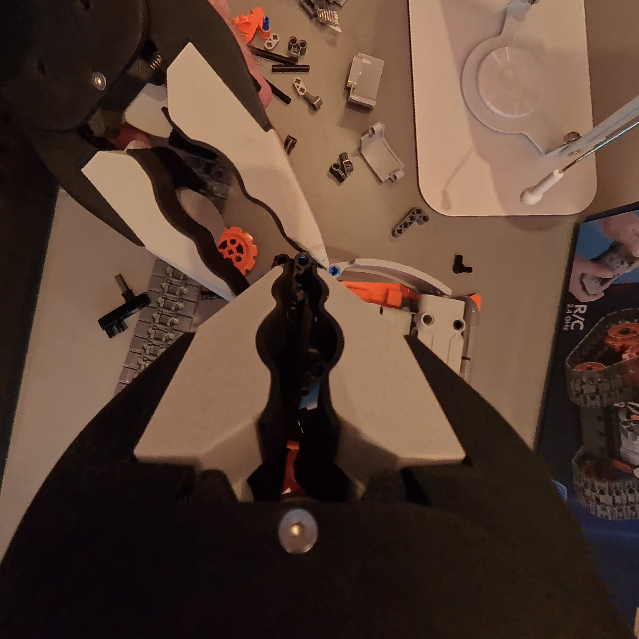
10 cm — is the spot at <39, 296> closer than that to the camera?
No.

how far between the spot at <466, 66> and the spot at <590, 341>
Answer in centimetres.
I'd say 25.0 cm.

I want to know how far the spot at <590, 341> is from the camera. Answer in centimetres.
27.8 cm or so.

The spot at <466, 66> further away than the spot at <189, 120>?
Yes.

Is the spot at <401, 365> set back farther from the camera than the spot at <609, 237>?
No.

